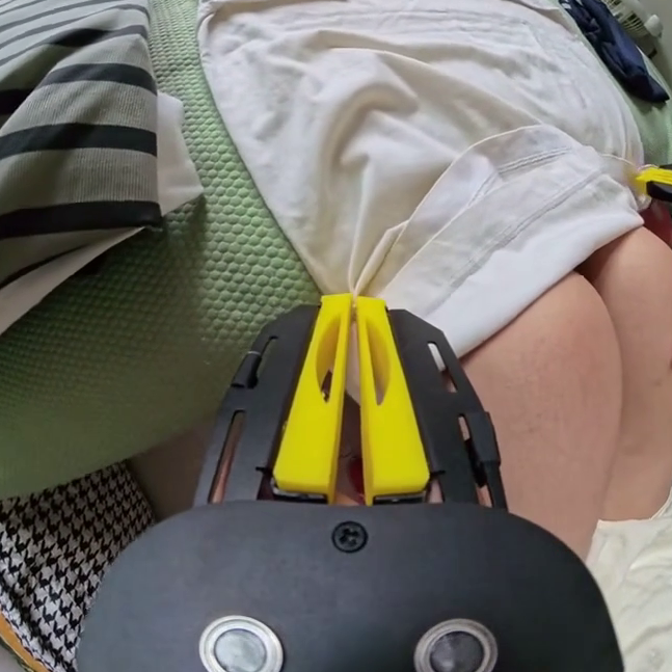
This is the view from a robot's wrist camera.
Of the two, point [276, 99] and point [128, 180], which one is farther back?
point [276, 99]
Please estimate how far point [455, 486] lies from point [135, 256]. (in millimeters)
234
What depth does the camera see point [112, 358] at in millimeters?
193
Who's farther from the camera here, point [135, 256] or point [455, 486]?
point [135, 256]
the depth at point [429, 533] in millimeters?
48
